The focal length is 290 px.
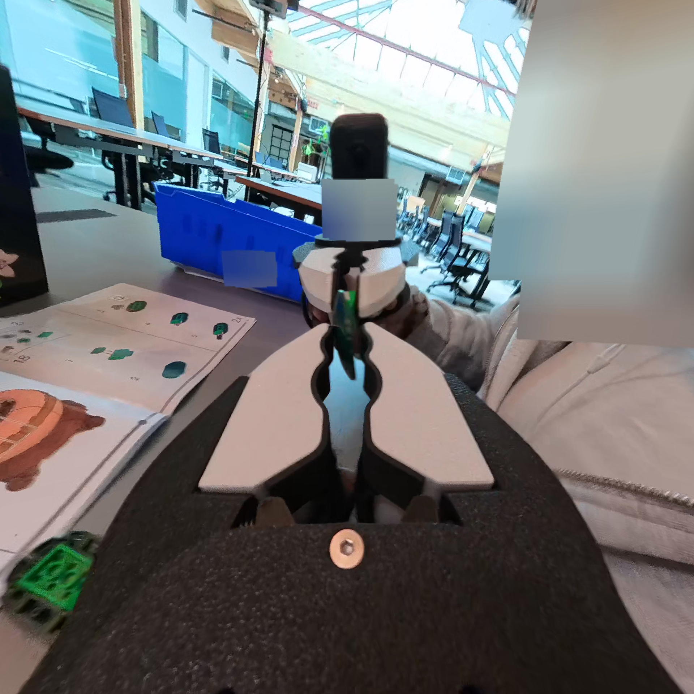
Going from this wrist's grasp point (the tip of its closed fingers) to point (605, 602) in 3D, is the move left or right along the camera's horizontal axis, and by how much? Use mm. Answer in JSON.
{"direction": "right", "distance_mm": 41}

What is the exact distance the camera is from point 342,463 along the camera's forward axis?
228 millimetres

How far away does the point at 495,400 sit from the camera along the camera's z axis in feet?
0.789

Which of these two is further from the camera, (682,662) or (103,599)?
(682,662)

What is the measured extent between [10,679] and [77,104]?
19.214 ft

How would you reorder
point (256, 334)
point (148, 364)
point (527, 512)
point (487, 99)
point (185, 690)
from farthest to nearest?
point (487, 99)
point (256, 334)
point (148, 364)
point (527, 512)
point (185, 690)

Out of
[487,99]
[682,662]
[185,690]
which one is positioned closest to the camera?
[185,690]

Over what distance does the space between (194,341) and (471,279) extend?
4552 mm

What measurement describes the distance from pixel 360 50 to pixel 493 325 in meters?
6.718

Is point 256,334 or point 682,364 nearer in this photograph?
point 682,364

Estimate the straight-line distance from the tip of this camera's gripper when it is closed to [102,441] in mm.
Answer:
171

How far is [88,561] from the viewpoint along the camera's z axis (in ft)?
0.433

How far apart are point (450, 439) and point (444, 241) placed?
4421mm

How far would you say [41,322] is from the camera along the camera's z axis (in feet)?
0.875

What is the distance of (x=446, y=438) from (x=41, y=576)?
18.2cm

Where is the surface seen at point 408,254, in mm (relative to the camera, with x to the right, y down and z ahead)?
(42, -63, 197)

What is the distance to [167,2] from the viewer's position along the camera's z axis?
440.2 centimetres

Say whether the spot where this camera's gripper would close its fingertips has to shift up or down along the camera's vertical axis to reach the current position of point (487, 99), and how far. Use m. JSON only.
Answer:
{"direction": "up", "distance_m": 4.149}

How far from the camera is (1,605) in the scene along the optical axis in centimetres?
11.7

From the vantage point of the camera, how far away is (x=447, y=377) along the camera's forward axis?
9.4 cm

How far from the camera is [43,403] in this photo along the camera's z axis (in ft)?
0.620

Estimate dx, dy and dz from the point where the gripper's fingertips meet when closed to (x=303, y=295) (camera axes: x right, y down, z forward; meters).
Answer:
(-0.040, -0.039, 0.125)

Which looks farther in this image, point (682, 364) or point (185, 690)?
point (682, 364)

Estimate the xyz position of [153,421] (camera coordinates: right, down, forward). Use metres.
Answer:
(-0.136, 0.052, 0.204)

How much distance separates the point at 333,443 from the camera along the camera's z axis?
24.3 centimetres

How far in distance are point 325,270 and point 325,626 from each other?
0.483 ft

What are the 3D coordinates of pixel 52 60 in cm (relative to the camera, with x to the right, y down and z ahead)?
(-345.2, -336.7, 341.8)
